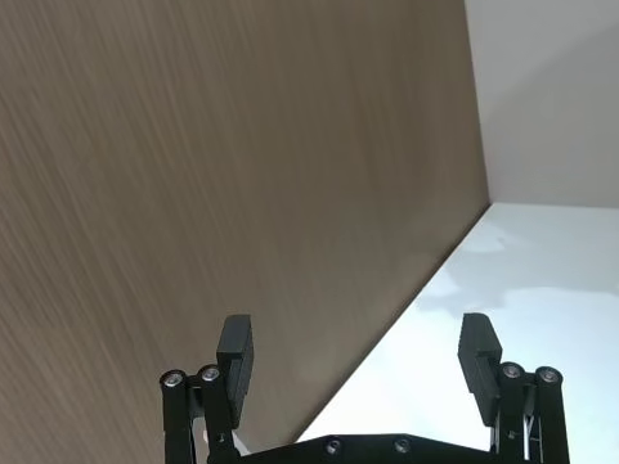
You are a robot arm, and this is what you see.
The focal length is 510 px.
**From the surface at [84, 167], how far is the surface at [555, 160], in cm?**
60.8 centimetres.

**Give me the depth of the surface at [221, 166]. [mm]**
363 millimetres.

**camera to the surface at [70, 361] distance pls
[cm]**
29.4 centimetres.

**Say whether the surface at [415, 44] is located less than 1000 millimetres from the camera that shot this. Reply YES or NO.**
YES.

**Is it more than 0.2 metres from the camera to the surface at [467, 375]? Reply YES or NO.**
NO.

